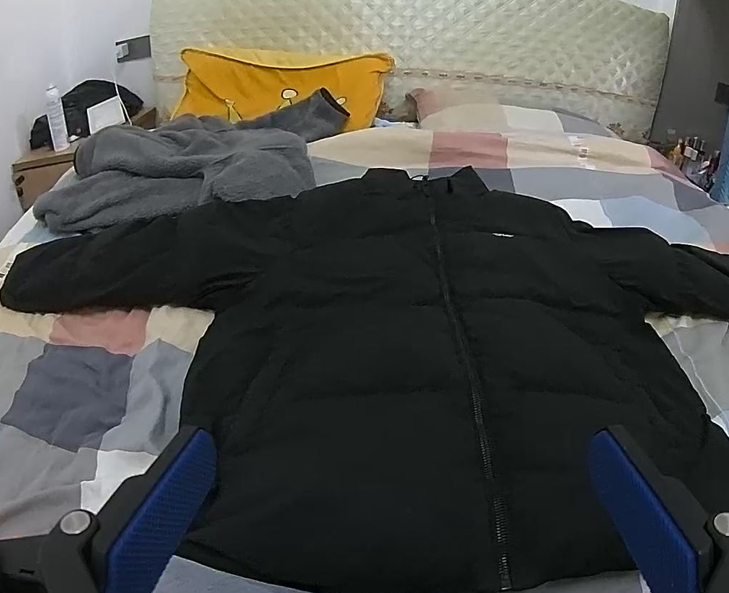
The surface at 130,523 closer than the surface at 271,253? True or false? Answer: true
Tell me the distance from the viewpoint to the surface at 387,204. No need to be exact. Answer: around 68cm
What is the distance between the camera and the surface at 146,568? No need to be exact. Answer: around 7cm
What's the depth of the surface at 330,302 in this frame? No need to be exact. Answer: around 52cm
